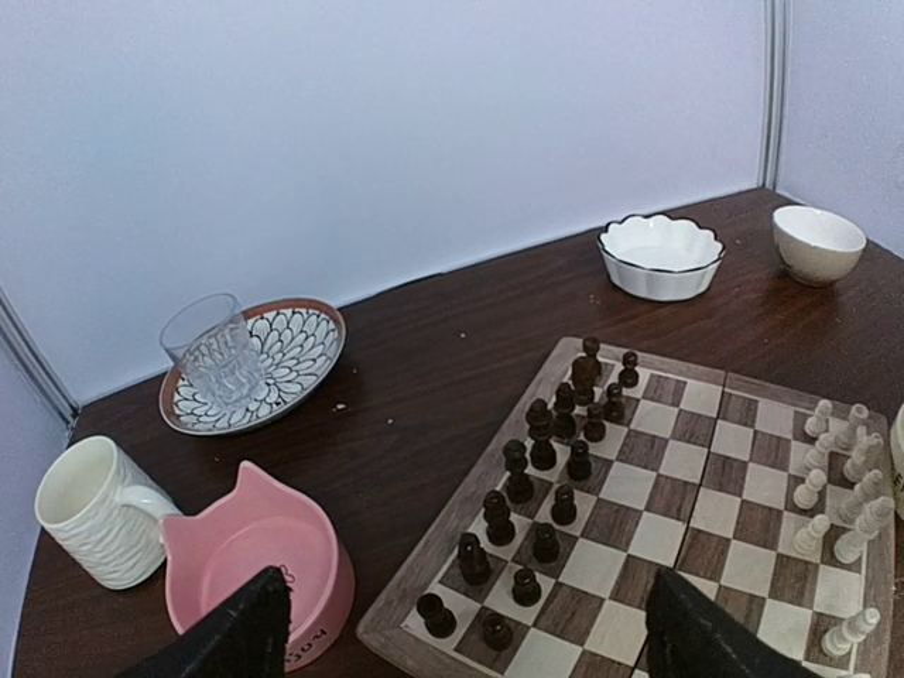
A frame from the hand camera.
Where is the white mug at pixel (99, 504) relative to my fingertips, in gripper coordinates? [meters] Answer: 0.256 meters to the left, then 0.113 meters down, then 0.120 meters forward
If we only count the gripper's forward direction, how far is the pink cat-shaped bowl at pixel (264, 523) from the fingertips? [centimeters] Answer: 16.7 centimeters
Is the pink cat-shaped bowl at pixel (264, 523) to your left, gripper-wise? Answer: yes
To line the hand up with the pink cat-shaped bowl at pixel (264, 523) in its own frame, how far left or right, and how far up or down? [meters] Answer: 0.148 meters to the left, then 0.153 meters down
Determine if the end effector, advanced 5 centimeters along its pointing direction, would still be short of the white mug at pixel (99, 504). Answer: yes
